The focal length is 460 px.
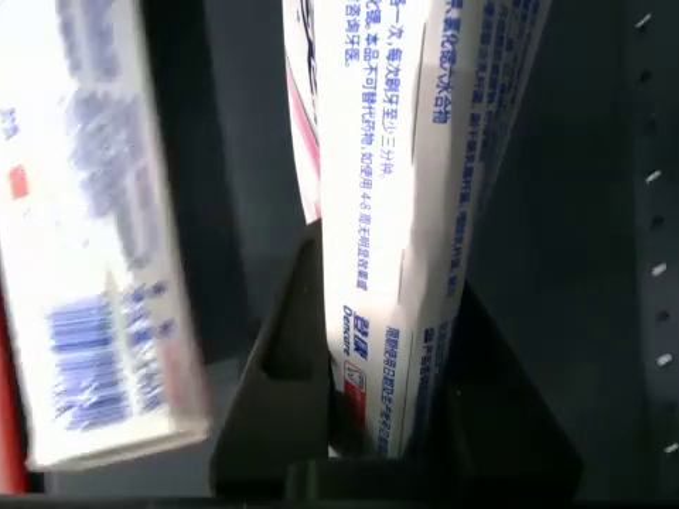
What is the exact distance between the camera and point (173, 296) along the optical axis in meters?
0.12

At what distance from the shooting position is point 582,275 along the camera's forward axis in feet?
0.80

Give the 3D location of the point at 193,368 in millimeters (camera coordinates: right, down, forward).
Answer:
(-39, 31, 124)

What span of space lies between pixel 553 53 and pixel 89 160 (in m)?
0.23

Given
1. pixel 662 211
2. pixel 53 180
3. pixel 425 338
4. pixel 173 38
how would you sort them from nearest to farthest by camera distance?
pixel 425 338
pixel 53 180
pixel 173 38
pixel 662 211

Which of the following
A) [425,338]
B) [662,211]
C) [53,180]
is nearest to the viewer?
[425,338]

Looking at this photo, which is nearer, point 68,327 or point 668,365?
point 68,327

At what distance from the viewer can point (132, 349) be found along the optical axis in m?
0.11

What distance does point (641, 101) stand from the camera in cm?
23.5

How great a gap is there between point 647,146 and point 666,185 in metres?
0.02

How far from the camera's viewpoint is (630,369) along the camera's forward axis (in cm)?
25.1

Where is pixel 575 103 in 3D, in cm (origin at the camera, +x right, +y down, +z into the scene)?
(12.0, -7.7, 23.8)

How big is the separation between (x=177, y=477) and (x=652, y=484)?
250mm

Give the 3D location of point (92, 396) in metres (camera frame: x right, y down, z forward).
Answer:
(-0.060, 0.035, 0.111)

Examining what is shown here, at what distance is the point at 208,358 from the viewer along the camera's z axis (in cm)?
18.3

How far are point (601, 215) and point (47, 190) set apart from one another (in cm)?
24.6

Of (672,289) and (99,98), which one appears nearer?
(99,98)

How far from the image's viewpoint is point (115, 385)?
112mm

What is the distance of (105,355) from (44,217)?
36mm

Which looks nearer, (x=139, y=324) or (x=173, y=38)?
(x=139, y=324)

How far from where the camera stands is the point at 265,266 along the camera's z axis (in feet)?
0.62

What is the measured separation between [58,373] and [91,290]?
22mm

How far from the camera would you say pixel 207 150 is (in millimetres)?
182
